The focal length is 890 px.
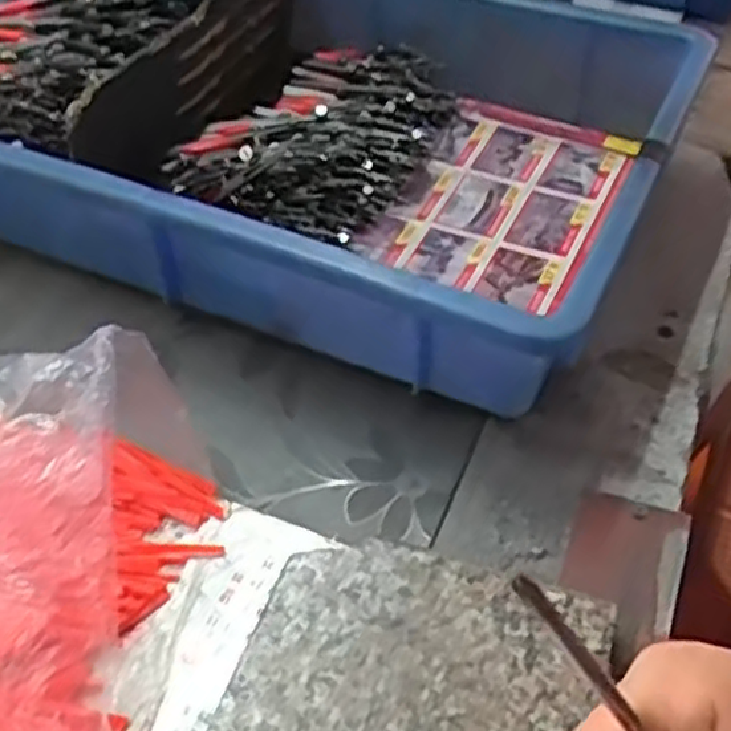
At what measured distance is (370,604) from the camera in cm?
34.2

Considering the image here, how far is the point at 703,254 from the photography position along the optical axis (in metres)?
0.52

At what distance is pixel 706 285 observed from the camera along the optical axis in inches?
19.94

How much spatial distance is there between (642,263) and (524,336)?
164mm

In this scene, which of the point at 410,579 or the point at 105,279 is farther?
the point at 105,279

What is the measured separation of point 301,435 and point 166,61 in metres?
0.23

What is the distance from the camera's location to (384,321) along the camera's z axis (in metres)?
0.41

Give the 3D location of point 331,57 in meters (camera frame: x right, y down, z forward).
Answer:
(-0.023, -0.205, 0.612)

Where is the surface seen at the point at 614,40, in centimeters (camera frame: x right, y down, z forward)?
(15.4, -20.0, 56.9)

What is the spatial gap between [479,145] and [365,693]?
0.39m

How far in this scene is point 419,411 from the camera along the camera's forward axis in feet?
1.43

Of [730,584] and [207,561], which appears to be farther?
[730,584]

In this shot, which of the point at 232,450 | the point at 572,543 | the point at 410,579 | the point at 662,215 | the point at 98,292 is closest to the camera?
the point at 410,579

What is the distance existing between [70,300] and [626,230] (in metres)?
0.30

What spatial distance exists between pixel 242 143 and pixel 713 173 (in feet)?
1.00

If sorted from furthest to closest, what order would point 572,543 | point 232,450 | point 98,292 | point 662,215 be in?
point 662,215 > point 98,292 > point 232,450 > point 572,543

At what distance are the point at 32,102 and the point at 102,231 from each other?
83 millimetres

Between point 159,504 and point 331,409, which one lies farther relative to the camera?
point 331,409

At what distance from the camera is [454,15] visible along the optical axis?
60.3cm

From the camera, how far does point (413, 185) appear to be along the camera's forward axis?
0.56 meters

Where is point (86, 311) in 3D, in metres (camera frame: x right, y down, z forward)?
(-0.154, -0.030, 0.490)

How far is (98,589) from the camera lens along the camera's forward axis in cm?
31.7

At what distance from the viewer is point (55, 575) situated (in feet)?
1.05
